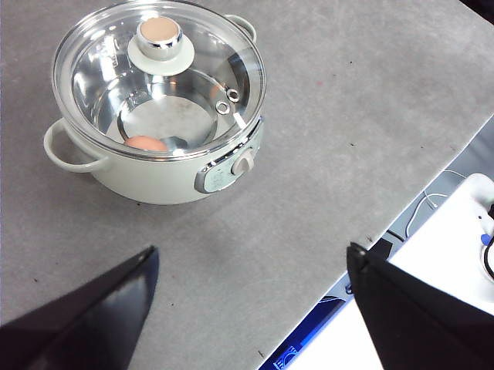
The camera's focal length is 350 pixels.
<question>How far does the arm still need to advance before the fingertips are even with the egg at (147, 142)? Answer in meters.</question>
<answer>Something like 0.295 m.</answer>
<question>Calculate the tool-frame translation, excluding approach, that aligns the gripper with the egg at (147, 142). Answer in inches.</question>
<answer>Move the gripper 5.0 in left and 1.1 in down.</answer>
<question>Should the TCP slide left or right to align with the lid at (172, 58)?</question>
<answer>Confirmed: left.</answer>
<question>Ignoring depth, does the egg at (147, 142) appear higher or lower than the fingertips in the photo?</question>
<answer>The egg at (147, 142) is higher in the photo.</answer>
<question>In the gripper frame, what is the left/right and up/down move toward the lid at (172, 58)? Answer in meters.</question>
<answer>Go 0.083 m left and 0.068 m up.</answer>
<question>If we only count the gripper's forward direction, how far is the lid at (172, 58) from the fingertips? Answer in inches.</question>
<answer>I'd say 10.8 in.</answer>
